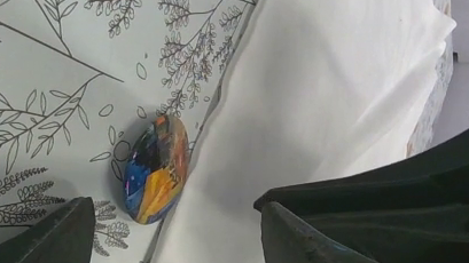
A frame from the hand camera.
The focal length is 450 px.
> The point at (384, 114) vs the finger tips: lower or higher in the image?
higher
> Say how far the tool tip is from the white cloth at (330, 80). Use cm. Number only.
20.5
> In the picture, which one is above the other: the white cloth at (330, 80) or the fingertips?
the white cloth at (330, 80)
